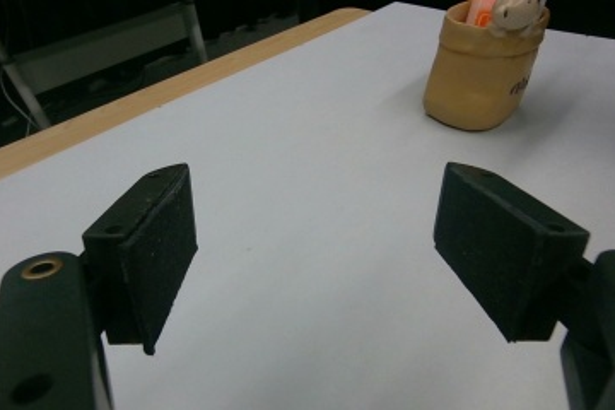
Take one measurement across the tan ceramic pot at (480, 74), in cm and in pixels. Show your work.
Real size ≈ 6.8 cm
Edge pixels: (437, 51), (528, 75)
Apparent size = √((528 - 437)² + (75 - 51)²) = 94 px
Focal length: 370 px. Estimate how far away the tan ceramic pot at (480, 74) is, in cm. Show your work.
Distance = focal length · real size / apparent size = 370 · 6.8 / 94 = 26.8 cm
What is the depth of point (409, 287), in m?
0.200
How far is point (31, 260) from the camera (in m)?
0.073
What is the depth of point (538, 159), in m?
0.268
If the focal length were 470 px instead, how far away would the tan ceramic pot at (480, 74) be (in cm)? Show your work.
Distance = focal length · real size / apparent size = 470 · 6.8 / 94 = 34.0 cm
